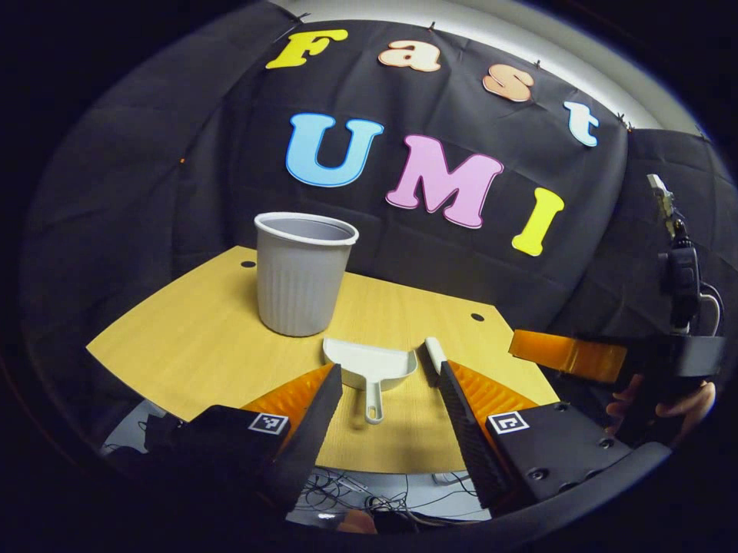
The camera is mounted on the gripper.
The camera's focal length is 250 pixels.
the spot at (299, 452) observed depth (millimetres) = 62
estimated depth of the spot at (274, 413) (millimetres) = 80
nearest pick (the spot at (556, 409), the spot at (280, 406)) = spot at (556, 409)
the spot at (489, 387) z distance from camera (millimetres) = 96
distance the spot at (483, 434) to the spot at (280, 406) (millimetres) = 82
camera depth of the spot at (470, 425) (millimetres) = 71
